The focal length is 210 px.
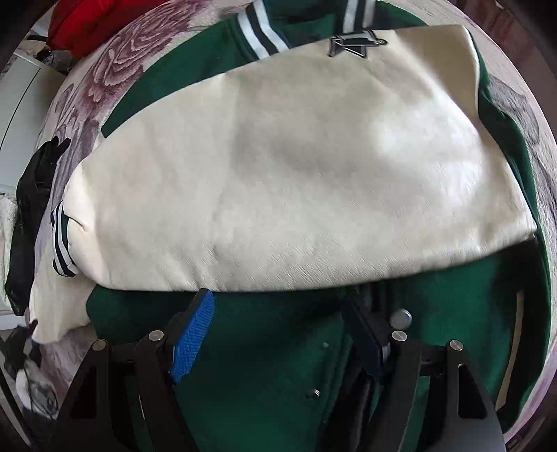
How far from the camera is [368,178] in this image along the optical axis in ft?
0.363

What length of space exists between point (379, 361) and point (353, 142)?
4.47 inches

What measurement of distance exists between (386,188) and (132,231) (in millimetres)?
187

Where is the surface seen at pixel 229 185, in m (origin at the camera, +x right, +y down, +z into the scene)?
(-0.029, -0.034, 0.134)

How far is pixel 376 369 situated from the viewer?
0.211ft

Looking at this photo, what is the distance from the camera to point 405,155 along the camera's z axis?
10.5 centimetres

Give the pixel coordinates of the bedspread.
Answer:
(114, 69)

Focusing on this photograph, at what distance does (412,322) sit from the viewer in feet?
0.339

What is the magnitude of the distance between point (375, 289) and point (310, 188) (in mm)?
73

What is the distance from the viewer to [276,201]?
125 millimetres

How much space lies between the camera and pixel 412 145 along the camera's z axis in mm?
105

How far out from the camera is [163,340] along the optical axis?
0.072 metres

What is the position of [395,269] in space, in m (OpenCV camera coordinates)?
(0.069, 0.018, 0.107)

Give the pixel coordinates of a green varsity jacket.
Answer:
(265, 347)

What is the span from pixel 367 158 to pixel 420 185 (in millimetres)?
36

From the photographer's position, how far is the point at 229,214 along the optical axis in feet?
0.427
